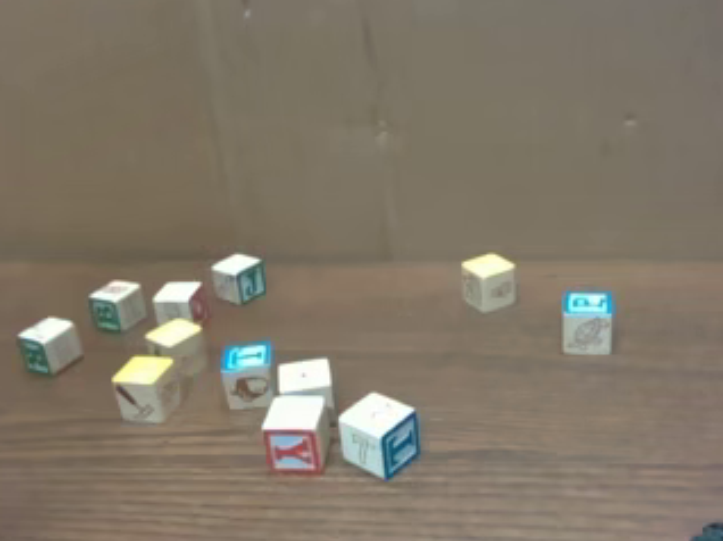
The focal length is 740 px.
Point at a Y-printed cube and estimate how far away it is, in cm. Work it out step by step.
Position in the image: (380, 419)
Edge pixels: (342, 416), (418, 453)
Size in pixels = √((418 − 342)² + (453 − 416)²) = 85 px
True size ≈ 4.5 cm
Distance from the camera = focal length × true size / size in pixels = 740 × 4.5 / 85 = 39.2 cm
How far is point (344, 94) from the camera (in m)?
0.603
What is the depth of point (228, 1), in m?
0.599
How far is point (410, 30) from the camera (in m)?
0.566
